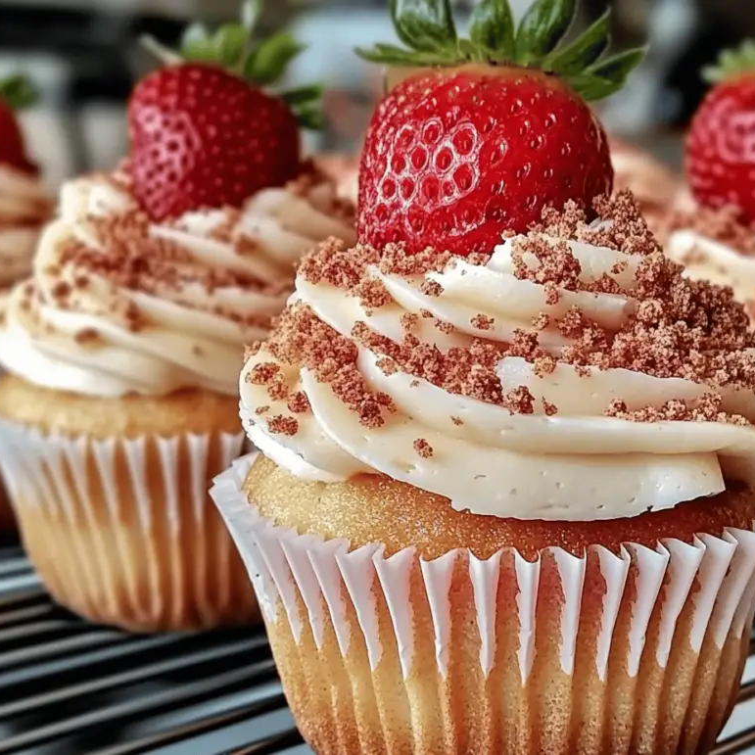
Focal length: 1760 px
The z-distance from the camera to the cupcake top dome at (517, 371) is 20.9 centimeters.
The estimated depth of the cupcake at (507, 448) from the camera is 20.7 centimeters.
From where the picture was taken, the white paper liner at (388, 583) is about 21.1 centimeters away.
The camera is separated from pixel (438, 324) by 21.4 centimeters.
Measured from the camera, pixel (239, 106) sits behind pixel (419, 287) by 6.4 centimeters.
The z-distance from the camera to pixel (251, 310) is 27.7 centimeters.
The estimated distance from the cupcake top dome at (517, 371) to the cupcake at (507, 448) is 0.9 centimeters.
